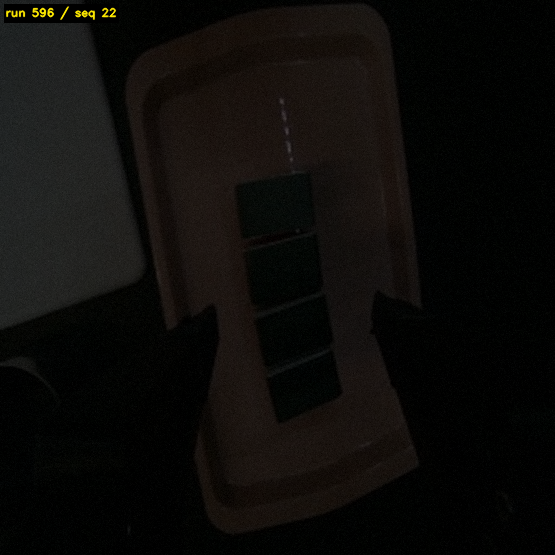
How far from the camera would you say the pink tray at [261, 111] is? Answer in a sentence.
The camera sees the pink tray at [261, 111] at a depth of 20.2 cm.
